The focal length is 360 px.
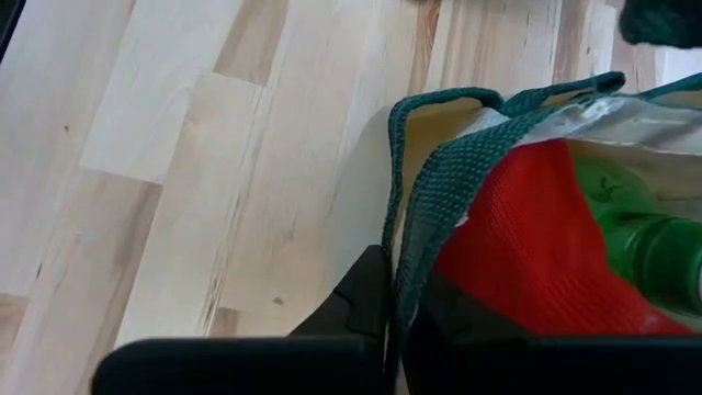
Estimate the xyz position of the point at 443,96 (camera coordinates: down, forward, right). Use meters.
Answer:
(-0.063, 0.219, 0.053)

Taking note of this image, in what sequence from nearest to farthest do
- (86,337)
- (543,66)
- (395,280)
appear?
(395,280), (86,337), (543,66)

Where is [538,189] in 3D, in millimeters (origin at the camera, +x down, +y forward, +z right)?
(-3, 110, 56)

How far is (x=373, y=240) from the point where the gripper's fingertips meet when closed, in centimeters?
9.9

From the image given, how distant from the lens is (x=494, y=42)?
0.787 ft

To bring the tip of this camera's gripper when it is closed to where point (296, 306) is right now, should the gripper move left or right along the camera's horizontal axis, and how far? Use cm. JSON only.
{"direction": "left", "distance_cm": 4.4}

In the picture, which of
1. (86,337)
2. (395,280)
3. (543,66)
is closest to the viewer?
(395,280)

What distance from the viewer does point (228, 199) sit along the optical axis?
19.6 cm

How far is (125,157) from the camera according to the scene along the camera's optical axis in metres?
0.190

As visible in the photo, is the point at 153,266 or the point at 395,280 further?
the point at 153,266

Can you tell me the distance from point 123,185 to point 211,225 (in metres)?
0.050

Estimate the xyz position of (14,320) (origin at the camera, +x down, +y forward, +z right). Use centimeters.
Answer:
(6.0, 17.2, -16.8)

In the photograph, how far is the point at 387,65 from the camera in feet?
0.732

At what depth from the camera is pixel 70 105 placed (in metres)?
0.188

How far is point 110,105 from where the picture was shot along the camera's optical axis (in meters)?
0.191

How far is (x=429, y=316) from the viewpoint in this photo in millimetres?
66

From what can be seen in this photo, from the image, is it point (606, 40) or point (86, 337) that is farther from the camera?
point (606, 40)

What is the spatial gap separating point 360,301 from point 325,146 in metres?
0.150

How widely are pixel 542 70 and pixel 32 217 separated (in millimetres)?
317

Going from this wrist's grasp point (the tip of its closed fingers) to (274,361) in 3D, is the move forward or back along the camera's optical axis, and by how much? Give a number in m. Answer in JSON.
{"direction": "back", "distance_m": 0.074}

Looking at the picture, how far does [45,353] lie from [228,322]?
0.086 metres

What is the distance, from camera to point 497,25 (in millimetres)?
242

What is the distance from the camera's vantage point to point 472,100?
0.723 feet

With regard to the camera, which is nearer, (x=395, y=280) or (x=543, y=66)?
(x=395, y=280)

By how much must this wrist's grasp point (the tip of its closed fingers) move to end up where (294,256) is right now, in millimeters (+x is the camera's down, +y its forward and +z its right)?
(14, 90, -46)

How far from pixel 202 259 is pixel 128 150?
0.233 feet

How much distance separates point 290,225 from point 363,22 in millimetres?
135
